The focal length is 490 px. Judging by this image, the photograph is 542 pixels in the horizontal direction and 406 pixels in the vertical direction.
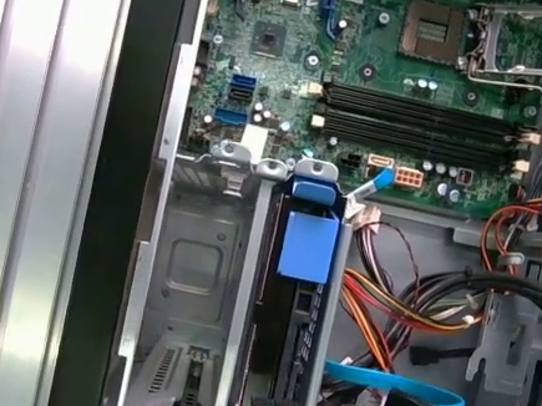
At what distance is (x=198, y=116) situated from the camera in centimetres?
34.7

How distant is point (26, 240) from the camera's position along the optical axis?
1.149ft

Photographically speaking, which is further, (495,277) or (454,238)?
(454,238)

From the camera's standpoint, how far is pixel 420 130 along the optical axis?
0.36 meters

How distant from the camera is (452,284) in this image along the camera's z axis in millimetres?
319

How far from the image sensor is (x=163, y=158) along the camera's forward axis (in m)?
0.19

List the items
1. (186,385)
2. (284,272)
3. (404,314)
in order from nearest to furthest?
(284,272), (186,385), (404,314)

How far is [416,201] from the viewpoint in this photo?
1.179ft

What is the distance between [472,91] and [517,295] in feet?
0.49

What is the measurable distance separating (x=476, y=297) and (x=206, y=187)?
0.20 meters

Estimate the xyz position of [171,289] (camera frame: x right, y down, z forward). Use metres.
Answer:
(-0.073, 0.063, 0.354)

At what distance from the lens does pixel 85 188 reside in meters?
0.36

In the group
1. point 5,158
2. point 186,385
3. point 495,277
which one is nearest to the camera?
point 186,385

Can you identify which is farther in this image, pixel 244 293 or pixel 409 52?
pixel 409 52

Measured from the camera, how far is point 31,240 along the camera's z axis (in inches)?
13.80

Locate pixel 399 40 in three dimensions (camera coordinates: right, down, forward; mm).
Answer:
(91, -115, 363)

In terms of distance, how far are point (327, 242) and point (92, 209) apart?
3.70 inches

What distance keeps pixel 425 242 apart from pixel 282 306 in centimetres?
19.7

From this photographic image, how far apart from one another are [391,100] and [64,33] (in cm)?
24.2

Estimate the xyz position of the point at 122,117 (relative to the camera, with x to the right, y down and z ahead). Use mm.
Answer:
(-56, -32, 183)

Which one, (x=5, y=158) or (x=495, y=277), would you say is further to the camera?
(x=5, y=158)

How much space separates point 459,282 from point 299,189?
0.562 ft

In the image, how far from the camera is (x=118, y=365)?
185 mm
